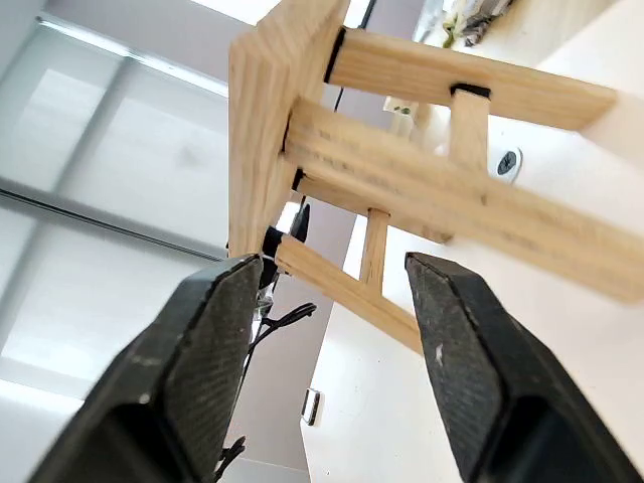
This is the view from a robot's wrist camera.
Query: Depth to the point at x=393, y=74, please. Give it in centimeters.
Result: I'd say 21.6 centimeters.
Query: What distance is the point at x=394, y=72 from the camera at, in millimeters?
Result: 214 millimeters from the camera.
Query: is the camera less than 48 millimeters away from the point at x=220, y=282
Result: No
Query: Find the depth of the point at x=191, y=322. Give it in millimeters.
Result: Roughly 61 millimeters.
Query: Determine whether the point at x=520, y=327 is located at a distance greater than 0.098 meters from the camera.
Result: No
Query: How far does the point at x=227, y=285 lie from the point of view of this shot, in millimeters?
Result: It's roughly 75 millimeters from the lens.
